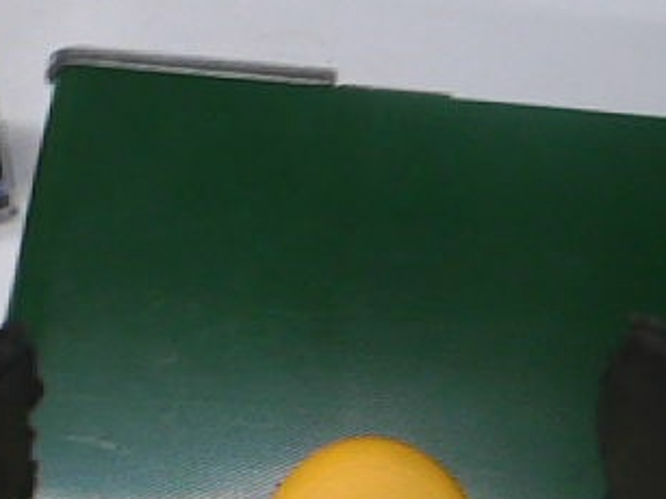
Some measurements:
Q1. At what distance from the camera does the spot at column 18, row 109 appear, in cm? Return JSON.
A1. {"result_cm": 35.8}

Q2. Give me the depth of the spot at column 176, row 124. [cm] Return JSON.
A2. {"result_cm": 28.6}

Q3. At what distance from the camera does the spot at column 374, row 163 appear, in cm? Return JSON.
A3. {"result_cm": 28.7}

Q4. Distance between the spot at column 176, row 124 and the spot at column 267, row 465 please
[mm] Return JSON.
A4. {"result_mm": 92}

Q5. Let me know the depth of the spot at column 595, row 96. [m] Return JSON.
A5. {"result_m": 0.373}

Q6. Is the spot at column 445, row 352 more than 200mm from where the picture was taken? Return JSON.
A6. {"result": true}

